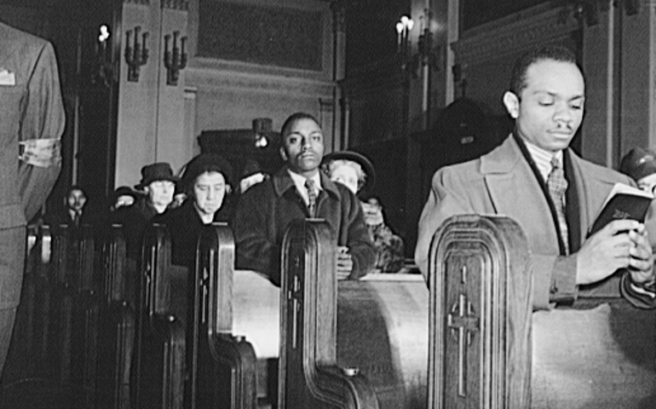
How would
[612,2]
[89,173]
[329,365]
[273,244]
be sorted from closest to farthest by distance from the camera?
[329,365]
[273,244]
[612,2]
[89,173]

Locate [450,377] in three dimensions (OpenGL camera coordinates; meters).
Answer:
(0.14, -0.20, -0.96)

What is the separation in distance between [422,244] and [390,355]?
0.39 meters

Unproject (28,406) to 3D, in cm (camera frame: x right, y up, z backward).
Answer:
(-84, -57, -231)

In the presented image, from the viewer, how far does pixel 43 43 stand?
149cm

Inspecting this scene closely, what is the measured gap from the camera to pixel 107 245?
95.7 inches

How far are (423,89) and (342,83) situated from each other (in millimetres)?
1556

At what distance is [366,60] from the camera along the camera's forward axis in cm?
710

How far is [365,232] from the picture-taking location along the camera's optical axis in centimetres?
244

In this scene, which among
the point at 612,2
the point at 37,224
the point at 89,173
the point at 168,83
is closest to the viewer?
the point at 37,224

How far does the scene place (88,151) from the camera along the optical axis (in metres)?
5.54

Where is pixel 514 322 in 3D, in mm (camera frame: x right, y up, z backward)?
(203, -128, -894)

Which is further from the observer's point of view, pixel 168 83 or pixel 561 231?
pixel 168 83

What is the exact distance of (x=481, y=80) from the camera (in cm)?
528

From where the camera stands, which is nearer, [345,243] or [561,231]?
[561,231]

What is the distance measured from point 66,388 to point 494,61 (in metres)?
3.44

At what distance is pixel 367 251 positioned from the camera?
224 centimetres

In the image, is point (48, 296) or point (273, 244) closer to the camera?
point (273, 244)

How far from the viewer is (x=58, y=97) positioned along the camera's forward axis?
146 centimetres

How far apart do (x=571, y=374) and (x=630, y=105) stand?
2849mm

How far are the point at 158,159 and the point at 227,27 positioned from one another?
1.44 meters

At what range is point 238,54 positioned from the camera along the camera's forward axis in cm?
705

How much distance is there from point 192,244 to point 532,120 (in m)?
0.85
